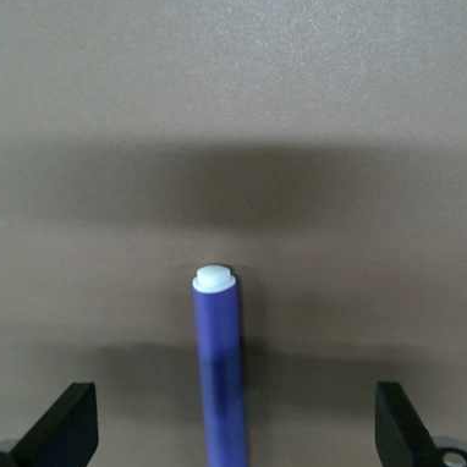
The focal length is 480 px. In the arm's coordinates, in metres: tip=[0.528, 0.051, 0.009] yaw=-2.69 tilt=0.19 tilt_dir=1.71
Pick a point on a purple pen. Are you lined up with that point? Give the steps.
Purple pen: pixel (215, 289)
Going straight down, the gripper lands at: (240, 375)
Error right in the picture ≈ -0.007 m
Error up in the picture ≈ 0.036 m
Picture right, in the arm's axes = (cos(yaw), sin(yaw)) = (cos(-2.69), sin(-2.69)) = (-0.900, -0.436)
Picture up, in the arm's axes = (-sin(yaw), cos(yaw)) = (0.436, -0.900)
Move = error right × picture right + error up × picture up = -0.007 × (-0.900, -0.436) + 0.036 × (0.436, -0.900) = (0.022, -0.029) m
Goal = tip + move = (0.528, 0.051) + (0.022, -0.029) = (0.550, 0.022) m
Length of the move = √(0.022² + (-0.029)²) = 0.036 m
Lined up (within 0.02 m)? 0.036 ≥ 0.02, so no
